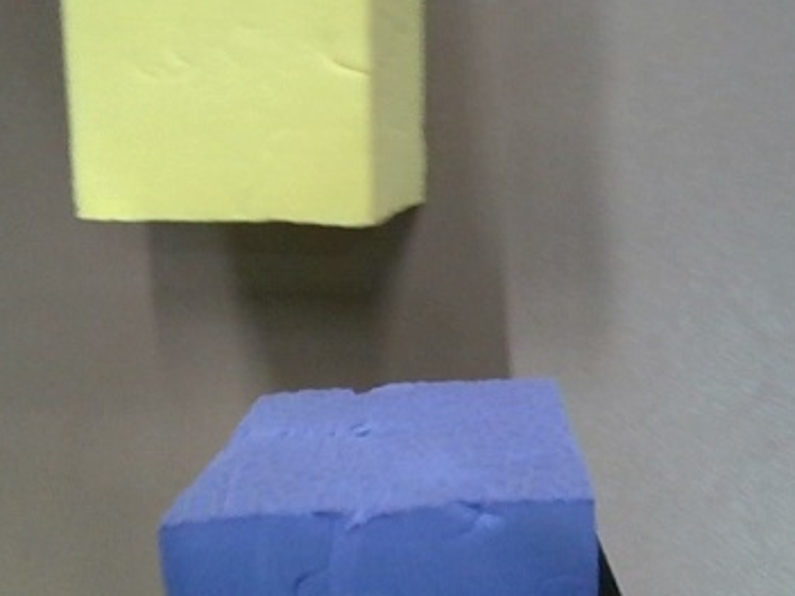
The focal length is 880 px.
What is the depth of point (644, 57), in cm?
21.0
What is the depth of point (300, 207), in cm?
16.3
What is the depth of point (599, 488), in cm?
22.5
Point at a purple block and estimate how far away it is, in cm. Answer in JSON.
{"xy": [379, 560], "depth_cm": 11.5}
